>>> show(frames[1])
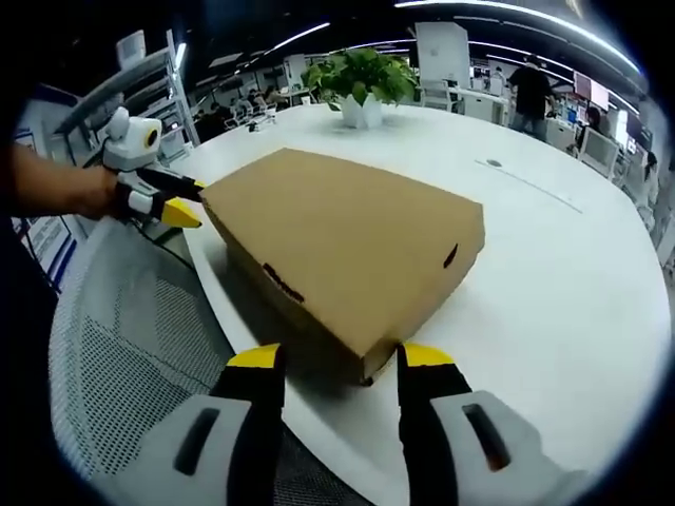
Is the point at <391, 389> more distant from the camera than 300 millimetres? No.
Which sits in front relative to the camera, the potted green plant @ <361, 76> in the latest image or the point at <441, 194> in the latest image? The point at <441, 194> in the latest image.
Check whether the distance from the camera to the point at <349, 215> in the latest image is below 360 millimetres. Yes.
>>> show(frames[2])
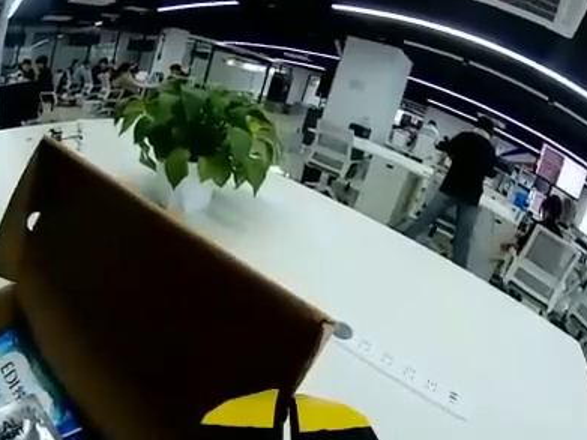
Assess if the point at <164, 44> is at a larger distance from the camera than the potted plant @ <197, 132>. Yes.
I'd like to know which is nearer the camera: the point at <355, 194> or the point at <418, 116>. The point at <355, 194>.
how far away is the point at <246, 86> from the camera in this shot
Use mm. 5977 millimetres.
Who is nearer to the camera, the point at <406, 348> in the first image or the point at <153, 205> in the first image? The point at <406, 348> in the first image.
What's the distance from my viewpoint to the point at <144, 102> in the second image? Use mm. 590 millimetres.
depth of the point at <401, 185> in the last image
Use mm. 2980 millimetres.
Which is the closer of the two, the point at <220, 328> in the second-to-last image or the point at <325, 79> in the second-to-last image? The point at <220, 328> in the second-to-last image.
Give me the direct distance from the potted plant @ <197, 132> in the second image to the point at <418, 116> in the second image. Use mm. 6021 millimetres.
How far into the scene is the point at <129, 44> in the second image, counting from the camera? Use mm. 5303 millimetres.
